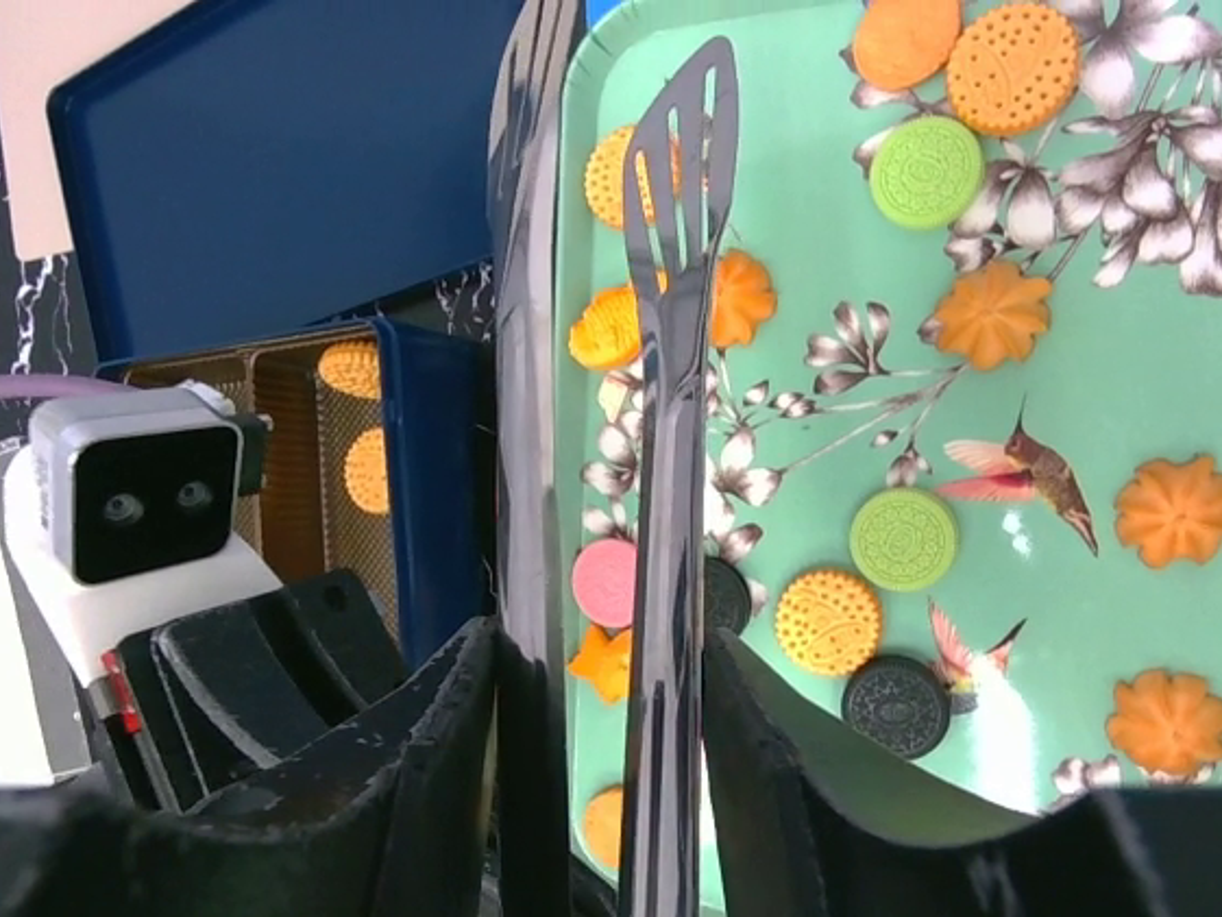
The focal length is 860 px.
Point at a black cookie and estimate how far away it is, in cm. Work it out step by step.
Location: (896, 706)
Edge pixels: (852, 677), (946, 728)
Apparent size = sqrt((946 - 852)**2 + (728 - 677)**2) = 107 px
Physical size ~ 4.4 cm
Depth = focal length * physical size / apparent size = 860 * 4.4 / 107 = 35.4 cm
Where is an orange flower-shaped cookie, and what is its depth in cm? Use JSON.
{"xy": [1166, 724], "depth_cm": 32.8}
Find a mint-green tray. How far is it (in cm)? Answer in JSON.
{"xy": [1166, 358], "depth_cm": 32.5}
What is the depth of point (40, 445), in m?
0.195
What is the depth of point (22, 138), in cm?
60.0
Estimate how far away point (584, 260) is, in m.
0.417
